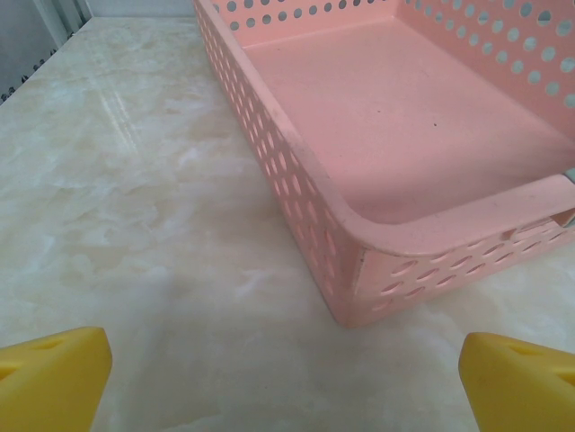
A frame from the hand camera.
Operator: Vertically, in the tool's frame, how far is it from the tool tip's line to the pink basket seen at (408, 125)? [millimetres]
Robot: 24 up
Operator: Does the pink basket seen at (408, 125) appear on the left or right relative to the tool tip?
Robot: right
Operator: gripper pushed 250 mm where it points... still short of the pink basket seen at (408, 125)? Write 1 for yes and 0 for no.
Robot: 0
